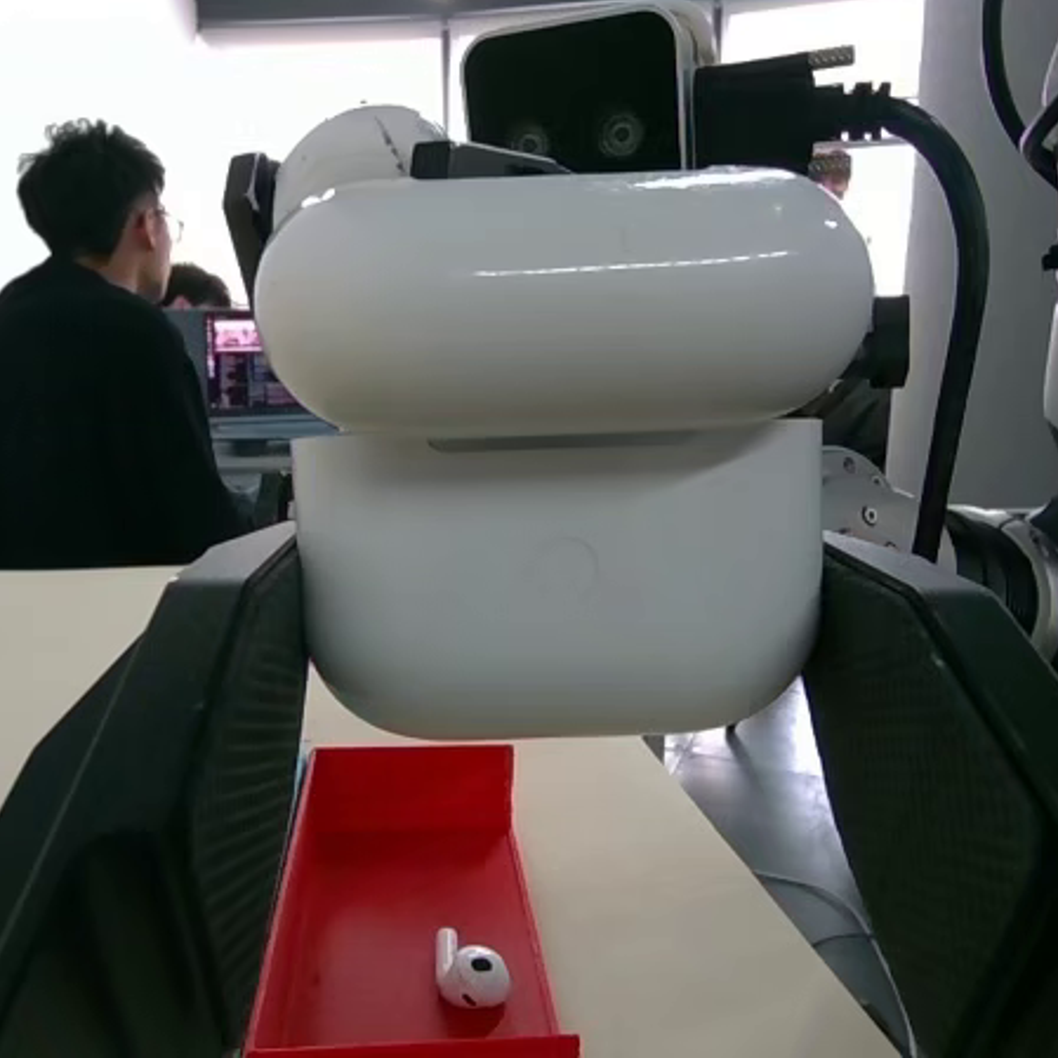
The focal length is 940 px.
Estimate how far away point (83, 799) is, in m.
0.06
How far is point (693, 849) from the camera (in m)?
0.41
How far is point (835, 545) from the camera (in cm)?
9.3
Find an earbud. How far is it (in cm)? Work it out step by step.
Location: (472, 976)
Opposite edges: (437, 968), (507, 968)
Size in pixels = 507 - 437 = 70 px
Physical size ≈ 2.3 cm
Distance from the camera = focal length × physical size / size in pixels = 940 × 2.3 / 70 = 30.9 cm
